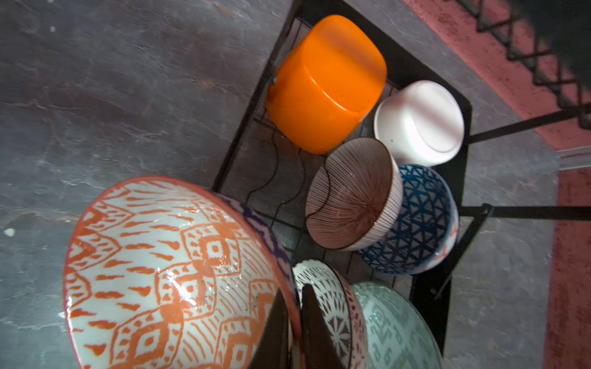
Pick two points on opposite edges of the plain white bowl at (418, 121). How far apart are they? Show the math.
Physical span ≈ 9.8 cm
Edge pixels: (399, 90), (440, 164)
Apparent span = √((440 - 399)² + (164 - 90)²) = 85 px
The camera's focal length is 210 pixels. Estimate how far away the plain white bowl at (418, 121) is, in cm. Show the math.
Distance from the camera = focal length · physical span / apparent span = 210 · 9.8 / 85 = 24.2 cm
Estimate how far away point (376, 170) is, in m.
0.23
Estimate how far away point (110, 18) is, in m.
0.22
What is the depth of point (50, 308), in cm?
17.6
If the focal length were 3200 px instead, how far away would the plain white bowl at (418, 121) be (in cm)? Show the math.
Distance from the camera = focal length · physical span / apparent span = 3200 · 9.8 / 85 = 368.9 cm
